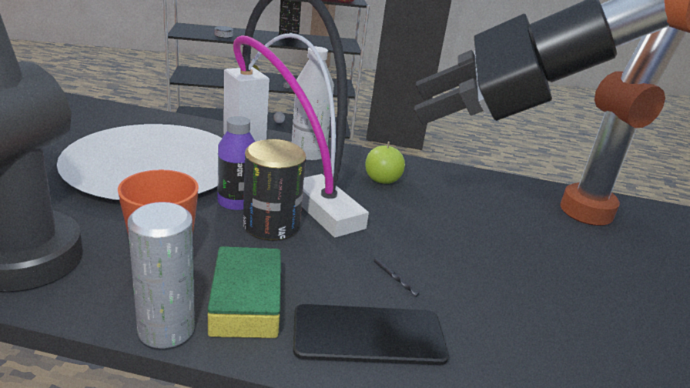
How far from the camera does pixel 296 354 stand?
534mm

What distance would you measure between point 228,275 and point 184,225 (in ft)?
0.379

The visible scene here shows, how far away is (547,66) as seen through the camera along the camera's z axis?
57.1 cm

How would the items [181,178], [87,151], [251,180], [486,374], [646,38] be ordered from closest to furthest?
[486,374] → [181,178] → [251,180] → [646,38] → [87,151]

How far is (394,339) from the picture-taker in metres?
0.562

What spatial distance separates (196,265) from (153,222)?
0.594 ft

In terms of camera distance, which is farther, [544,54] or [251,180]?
[251,180]

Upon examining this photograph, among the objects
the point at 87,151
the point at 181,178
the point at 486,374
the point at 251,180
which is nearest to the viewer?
the point at 486,374

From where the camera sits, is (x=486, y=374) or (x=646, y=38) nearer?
(x=486, y=374)

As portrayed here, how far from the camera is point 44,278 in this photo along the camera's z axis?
0.577m

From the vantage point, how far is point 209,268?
2.104ft

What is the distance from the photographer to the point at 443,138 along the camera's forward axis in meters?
2.917

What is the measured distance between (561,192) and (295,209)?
0.475 meters

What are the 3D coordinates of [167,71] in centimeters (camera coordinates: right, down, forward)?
(-80.3, -55.2, 252.2)

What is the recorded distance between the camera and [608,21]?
54.8 cm

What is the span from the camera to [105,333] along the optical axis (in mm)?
536

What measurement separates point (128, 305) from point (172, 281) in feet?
0.382

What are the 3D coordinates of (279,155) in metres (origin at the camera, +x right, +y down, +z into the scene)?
(-0.078, -0.047, 0.669)

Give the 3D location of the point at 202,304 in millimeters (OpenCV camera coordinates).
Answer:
(-150, 116, 587)

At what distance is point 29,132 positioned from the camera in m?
0.521

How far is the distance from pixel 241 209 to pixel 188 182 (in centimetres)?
15.3

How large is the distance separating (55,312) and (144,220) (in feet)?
0.557

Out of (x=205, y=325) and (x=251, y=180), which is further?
(x=251, y=180)
